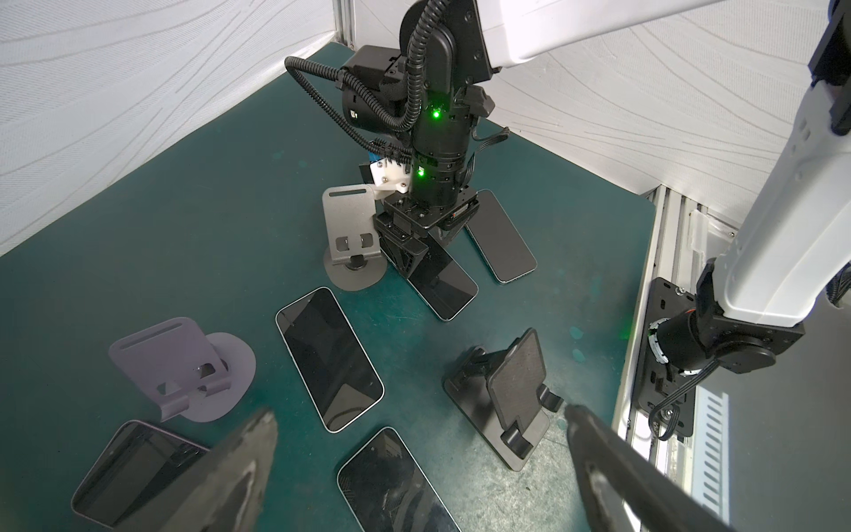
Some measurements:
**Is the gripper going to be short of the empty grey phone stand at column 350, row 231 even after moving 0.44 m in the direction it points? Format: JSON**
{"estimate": false}

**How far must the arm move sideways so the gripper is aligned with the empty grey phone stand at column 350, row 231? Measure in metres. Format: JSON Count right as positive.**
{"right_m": -0.081}

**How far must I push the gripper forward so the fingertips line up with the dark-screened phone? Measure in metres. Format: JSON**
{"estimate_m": 0.287}

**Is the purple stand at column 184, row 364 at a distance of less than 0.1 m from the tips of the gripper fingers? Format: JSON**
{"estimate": false}

